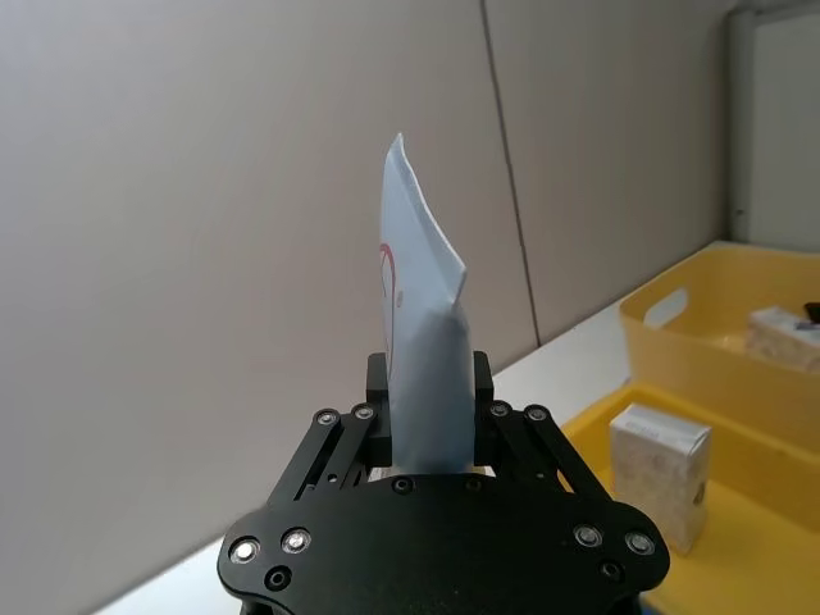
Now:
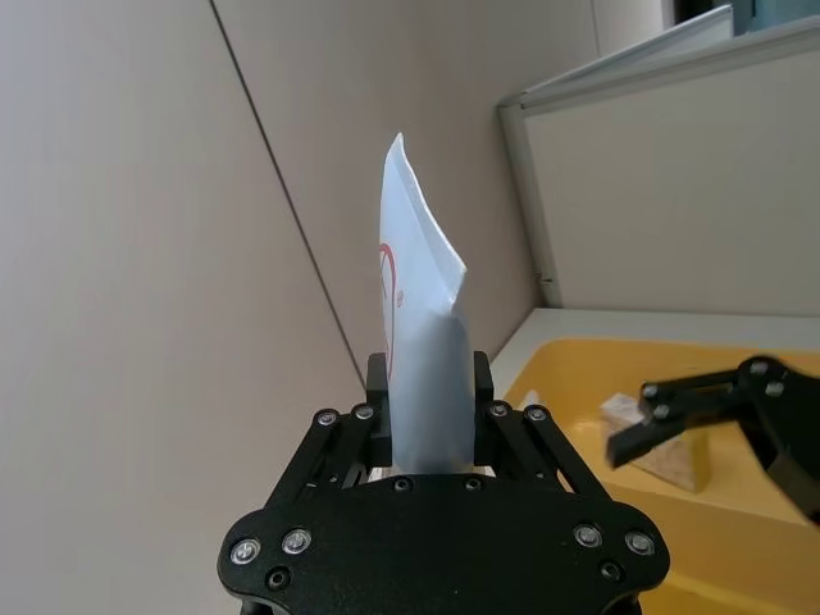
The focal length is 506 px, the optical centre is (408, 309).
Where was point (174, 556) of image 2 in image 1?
[360, 331]
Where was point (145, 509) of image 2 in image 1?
[348, 289]
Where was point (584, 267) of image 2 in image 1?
[785, 201]
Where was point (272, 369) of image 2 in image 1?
[453, 217]
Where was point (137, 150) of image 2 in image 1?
[388, 17]
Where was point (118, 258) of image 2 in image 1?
[362, 99]
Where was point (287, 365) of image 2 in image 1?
[465, 218]
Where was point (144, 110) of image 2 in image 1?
out of view
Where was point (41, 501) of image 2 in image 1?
[291, 256]
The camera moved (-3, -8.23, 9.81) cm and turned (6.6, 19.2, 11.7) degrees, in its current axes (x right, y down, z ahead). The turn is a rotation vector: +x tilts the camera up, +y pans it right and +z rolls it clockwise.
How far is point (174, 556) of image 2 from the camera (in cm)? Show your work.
Match in image 1: (360, 331)
Lens distortion: small
Without the rotation = (360, 331) rotated by (-6.6, -19.2, -11.7) degrees = (188, 424)
Disparity in y = 424 - 556 = -132 px
Pixels from centre = 424 - 309 = 115 px
Depth = (focal length × move down - pixels from centre × move ahead) / disparity = (506 × (-8.23) - 115 × 9.81) / (-132) = (-4164.38 - 1128.15) / (-132) = -5292.53 / (-132) = 40.1 cm
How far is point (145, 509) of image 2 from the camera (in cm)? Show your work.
Match in image 1: (348, 289)
Lens distortion: small
Without the rotation = (348, 289) rotated by (-6.6, -19.2, -11.7) degrees = (165, 381)
Disparity in y = 381 - 509 = -128 px
Pixels from centre = 381 - 309 = 72 px
Depth = (focal length × move down - pixels from centre × move ahead) / disparity = (506 × (-8.23) - 72 × 9.81) / (-128) = (-4164.38 - 706.32) / (-128) = -4870.7 / (-128) = 38.1 cm
